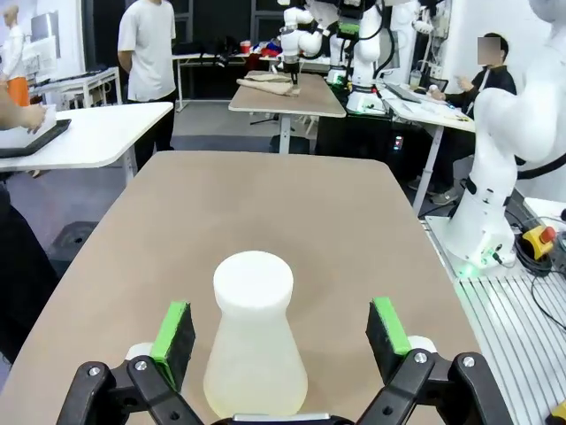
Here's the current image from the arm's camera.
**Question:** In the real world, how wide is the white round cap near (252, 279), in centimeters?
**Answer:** 4.9cm

